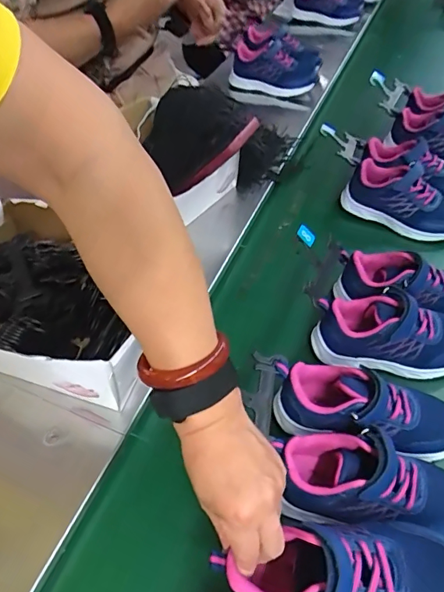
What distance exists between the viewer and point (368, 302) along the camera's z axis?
0.506 meters

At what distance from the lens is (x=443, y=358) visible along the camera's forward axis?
498 millimetres

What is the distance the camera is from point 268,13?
1.283m

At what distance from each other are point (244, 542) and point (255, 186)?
520 mm

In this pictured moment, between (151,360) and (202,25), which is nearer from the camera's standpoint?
(151,360)

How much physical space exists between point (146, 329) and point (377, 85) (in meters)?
0.692

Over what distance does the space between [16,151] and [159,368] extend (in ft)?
0.548

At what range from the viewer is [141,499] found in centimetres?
43.4

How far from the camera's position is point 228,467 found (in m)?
0.312

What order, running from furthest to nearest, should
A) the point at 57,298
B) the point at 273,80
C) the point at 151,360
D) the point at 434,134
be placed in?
the point at 273,80 → the point at 434,134 → the point at 57,298 → the point at 151,360

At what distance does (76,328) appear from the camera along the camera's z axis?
1.644ft

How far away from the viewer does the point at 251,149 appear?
657mm

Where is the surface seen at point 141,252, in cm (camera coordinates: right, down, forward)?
(-5.1, -2.7, 28.8)

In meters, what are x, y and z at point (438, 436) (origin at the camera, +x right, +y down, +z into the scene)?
(0.196, 0.128, 0.420)

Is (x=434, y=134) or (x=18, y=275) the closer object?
(x=18, y=275)

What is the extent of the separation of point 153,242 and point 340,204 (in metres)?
0.493

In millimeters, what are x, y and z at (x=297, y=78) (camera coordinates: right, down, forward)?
(132, -385, 832)

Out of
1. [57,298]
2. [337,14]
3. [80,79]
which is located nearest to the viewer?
[80,79]

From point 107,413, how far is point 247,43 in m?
0.795

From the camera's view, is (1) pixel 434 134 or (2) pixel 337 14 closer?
(1) pixel 434 134

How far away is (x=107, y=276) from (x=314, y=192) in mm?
538

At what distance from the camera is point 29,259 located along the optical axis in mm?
490

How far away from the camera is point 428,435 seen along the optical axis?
0.419m
